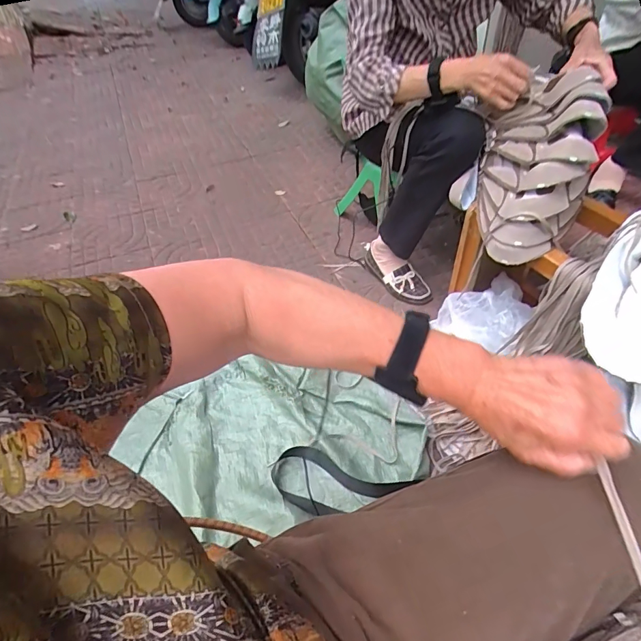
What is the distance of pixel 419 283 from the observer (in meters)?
1.123

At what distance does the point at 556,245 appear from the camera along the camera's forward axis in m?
0.764

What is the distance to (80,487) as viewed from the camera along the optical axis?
18.3 cm

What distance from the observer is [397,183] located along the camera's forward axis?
1.080m

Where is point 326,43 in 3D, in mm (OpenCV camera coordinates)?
(24, -1150, 1725)

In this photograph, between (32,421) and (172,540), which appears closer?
(32,421)

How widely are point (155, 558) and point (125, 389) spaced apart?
90 mm

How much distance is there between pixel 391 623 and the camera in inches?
12.35

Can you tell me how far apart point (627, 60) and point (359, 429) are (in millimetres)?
1517

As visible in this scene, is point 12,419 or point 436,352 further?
point 436,352

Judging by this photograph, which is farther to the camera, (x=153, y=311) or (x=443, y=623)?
(x=443, y=623)

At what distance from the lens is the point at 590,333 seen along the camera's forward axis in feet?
1.758

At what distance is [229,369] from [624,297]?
76.4 centimetres

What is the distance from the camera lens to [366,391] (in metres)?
0.919

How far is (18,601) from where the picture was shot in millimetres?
165

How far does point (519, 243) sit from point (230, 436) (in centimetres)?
68.5

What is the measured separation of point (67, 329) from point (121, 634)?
0.145 metres

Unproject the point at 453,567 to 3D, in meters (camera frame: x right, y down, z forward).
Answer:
(0.106, 0.196, 0.331)

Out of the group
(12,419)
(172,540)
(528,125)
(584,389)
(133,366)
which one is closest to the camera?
(12,419)

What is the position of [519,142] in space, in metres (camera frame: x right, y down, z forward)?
(0.390, -0.348, 0.815)

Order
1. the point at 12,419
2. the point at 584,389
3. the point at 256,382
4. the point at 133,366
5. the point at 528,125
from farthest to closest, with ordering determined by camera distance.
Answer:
the point at 256,382 > the point at 528,125 > the point at 584,389 > the point at 133,366 > the point at 12,419

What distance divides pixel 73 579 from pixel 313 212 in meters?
1.430

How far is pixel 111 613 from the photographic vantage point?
0.608ft
